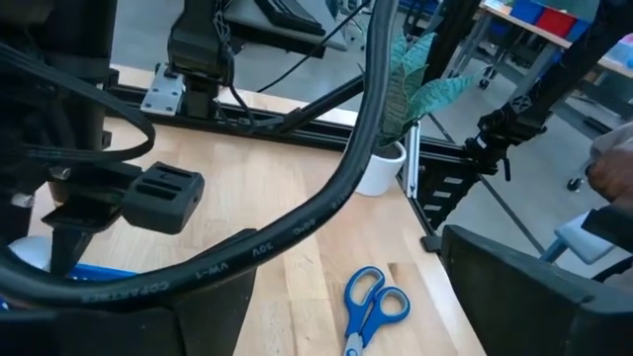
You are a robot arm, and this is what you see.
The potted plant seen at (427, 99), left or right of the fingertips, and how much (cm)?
Right by 14.6 cm
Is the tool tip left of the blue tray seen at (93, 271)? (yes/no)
No
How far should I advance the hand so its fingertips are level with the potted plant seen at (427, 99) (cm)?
~37.9 cm
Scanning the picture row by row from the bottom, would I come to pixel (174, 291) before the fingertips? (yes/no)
Yes
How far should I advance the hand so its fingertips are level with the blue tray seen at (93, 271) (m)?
~0.113 m
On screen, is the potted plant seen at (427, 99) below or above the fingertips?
Above
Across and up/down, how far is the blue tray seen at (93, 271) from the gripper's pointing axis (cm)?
Left by 18.8 cm; down by 9.7 cm
